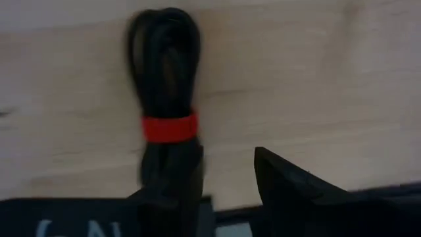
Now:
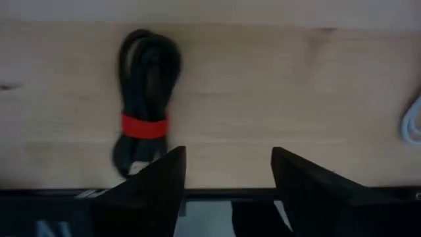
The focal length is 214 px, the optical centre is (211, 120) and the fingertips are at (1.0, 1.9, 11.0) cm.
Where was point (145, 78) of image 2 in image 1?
[160, 67]
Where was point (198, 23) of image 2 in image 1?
[215, 4]
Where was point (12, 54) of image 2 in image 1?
[8, 73]
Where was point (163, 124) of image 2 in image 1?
[191, 123]
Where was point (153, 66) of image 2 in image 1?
[167, 49]
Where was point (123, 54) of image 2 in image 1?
[131, 42]
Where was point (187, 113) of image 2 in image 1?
[213, 117]
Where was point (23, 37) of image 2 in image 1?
[20, 51]
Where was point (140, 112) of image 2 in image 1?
[163, 111]
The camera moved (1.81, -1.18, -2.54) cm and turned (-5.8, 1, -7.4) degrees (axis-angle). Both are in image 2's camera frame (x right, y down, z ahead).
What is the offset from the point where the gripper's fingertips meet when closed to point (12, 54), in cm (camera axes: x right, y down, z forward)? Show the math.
Match in image 1: (8, 73)
Lens distortion: small
Corrected for the turn = (8, 73) rotated by (5.8, -1, 7.4) degrees = (3, 21)
Disparity in y = 21 - 54 = -33 px
Pixels from centre = 21 - 120 = -99 px
Depth = (focal length * move down - pixels from centre * move ahead) / disparity = (214 * (-1.18) - (-99) * (-2.54)) / (-33) = (-252.52 - 251.46) / (-33) = -503.98 / (-33) = 15.3 cm
Right of the camera ~ -14.4 cm
Down from the camera ~ -4.8 cm
From the fingertips = (right, down, depth) - fingertips = (-14.4, -4.8, 15.3) - (1.0, 1.9, 11.0) = (-15.4, -6.7, 4.3) cm
If I closed now, would that point be between the fingertips? no
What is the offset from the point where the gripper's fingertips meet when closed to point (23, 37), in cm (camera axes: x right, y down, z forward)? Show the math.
Match in image 1: (20, 51)
Lens distortion: small
Corrected for the turn = (20, 51) rotated by (5.8, -1, 7.4) degrees = (17, -1)
Disparity in y = -1 - 37 = -38 px
Pixels from centre = -1 - 120 = -121 px
Depth = (focal length * move down - pixels from centre * move ahead) / disparity = (214 * (-1.18) - (-121) * (-2.54)) / (-38) = (-252.52 - 307.34) / (-38) = -559.86 / (-38) = 14.7 cm
Right of the camera ~ -13.1 cm
Down from the camera ~ -5.8 cm
From the fingertips = (right, down, depth) - fingertips = (-13.1, -5.8, 14.7) - (1.0, 1.9, 11.0) = (-14.1, -7.7, 3.7) cm
If I closed now, would that point be between the fingertips? no
